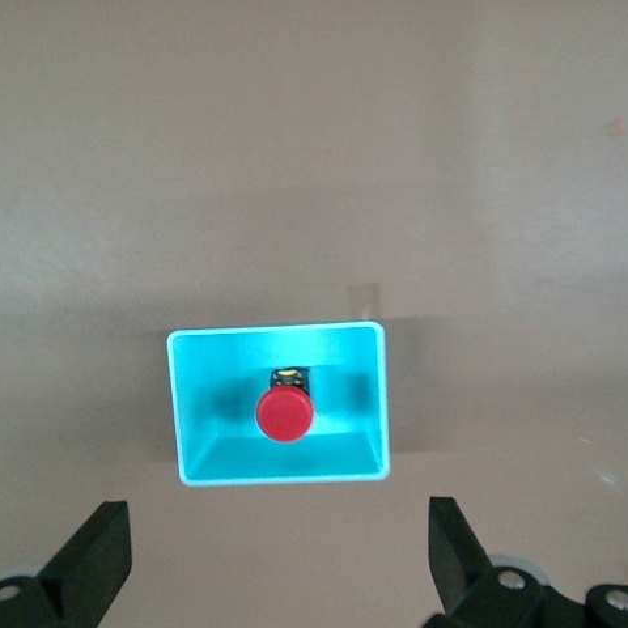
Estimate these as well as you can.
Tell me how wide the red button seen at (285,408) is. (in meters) 0.037 meters
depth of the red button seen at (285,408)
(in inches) 13.1 inches
